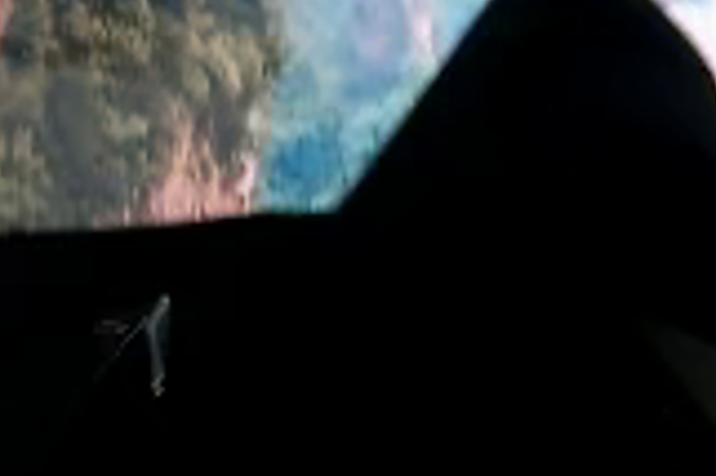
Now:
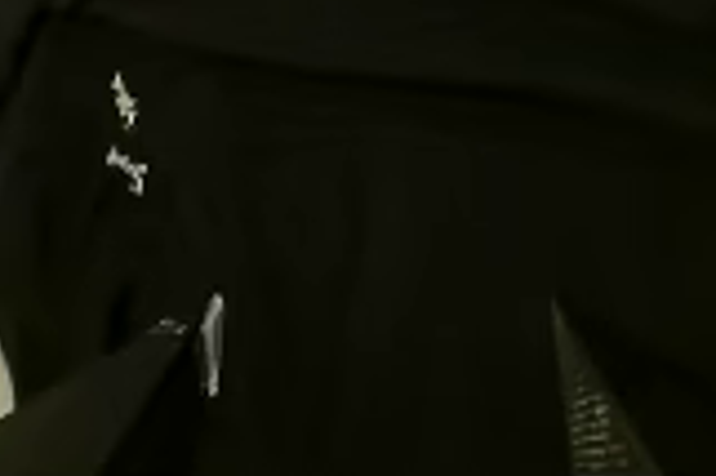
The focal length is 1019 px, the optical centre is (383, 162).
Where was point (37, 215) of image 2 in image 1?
out of view
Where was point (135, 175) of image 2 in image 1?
out of view
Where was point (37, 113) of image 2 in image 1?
out of view
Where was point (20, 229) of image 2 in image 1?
out of view
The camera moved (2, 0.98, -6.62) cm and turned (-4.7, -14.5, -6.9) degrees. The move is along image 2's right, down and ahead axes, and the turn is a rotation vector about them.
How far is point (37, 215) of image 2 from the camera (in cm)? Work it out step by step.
In image 1: out of view, so can't triangulate
Depth by eye ≈ 57.4 cm
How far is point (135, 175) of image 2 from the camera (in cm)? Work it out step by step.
In image 1: out of view, so can't triangulate
Depth by eye ≈ 53.9 cm
